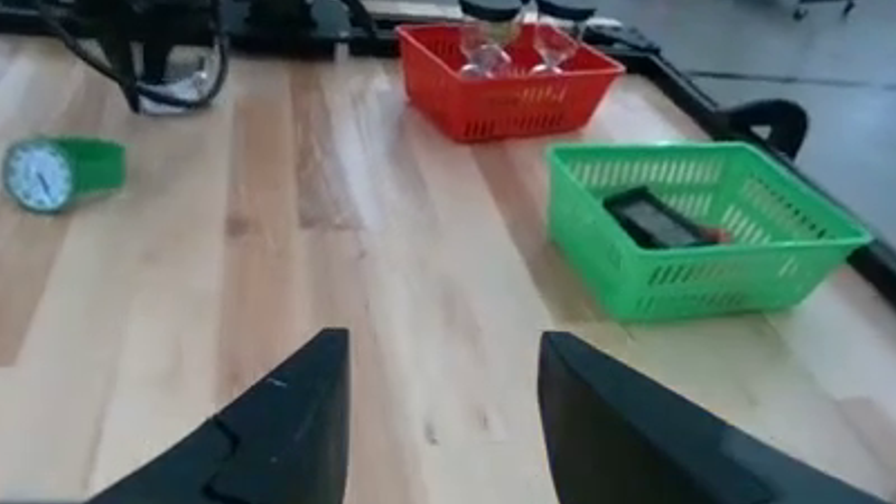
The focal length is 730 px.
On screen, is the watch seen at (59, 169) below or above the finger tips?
above
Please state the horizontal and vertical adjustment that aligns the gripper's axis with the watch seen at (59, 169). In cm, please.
19.2 to the left / 5.3 down
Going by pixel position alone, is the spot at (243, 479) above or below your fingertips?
below
